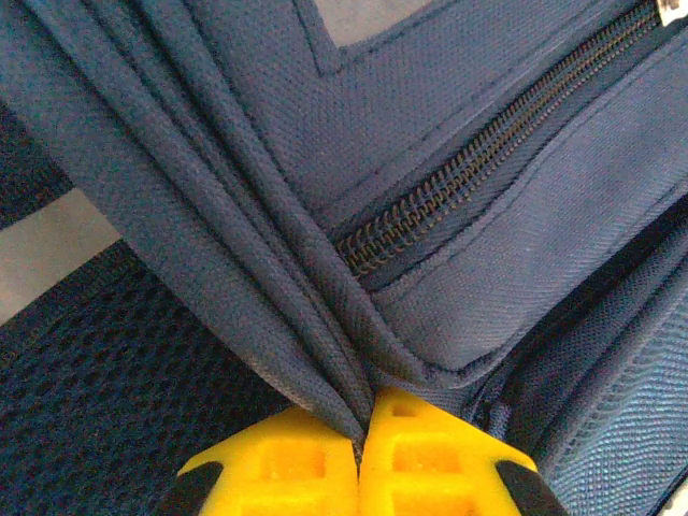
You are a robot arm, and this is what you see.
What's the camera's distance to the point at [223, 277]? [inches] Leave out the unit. 2.6
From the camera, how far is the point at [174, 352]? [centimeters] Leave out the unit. 9.7
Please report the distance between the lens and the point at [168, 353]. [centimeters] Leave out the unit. 9.6
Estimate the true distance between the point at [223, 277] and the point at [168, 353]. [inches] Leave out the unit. 1.6
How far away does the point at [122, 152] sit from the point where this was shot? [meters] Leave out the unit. 0.061
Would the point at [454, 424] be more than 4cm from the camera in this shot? yep
